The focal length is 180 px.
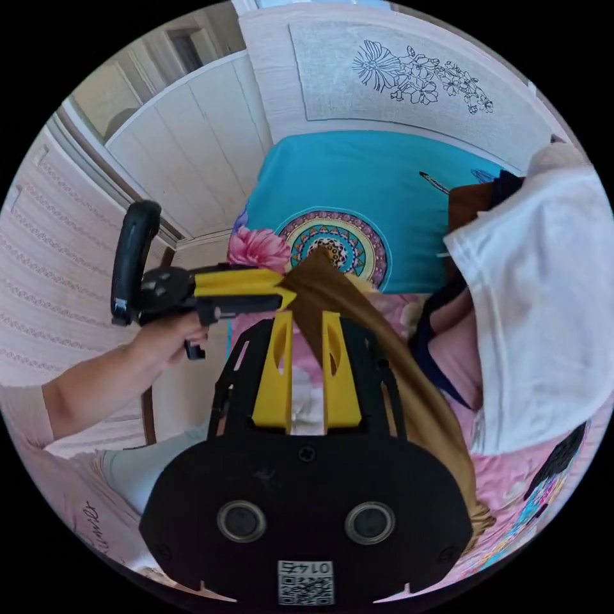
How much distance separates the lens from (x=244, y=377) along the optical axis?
73 millimetres

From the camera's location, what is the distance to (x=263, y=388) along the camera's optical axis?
6.9cm

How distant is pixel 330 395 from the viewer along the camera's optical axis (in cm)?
6.7

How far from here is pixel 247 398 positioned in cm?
6.5

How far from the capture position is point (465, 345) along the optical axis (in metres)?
0.104

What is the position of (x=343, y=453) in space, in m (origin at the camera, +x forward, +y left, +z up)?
(0.043, -0.011, -0.042)

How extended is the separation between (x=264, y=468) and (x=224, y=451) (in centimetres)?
1.4

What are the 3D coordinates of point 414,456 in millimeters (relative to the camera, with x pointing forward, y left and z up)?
(39, -34, -46)

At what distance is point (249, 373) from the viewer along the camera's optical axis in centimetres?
7.5

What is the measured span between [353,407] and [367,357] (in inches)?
1.07

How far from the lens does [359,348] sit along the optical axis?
0.088m

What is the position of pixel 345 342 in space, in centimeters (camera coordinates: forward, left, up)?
(9.1, -2.1, -1.6)

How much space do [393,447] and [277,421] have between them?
0.135 ft

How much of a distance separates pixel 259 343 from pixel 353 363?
4.8 centimetres

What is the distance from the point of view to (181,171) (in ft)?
1.856

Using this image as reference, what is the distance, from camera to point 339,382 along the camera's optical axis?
7.2cm
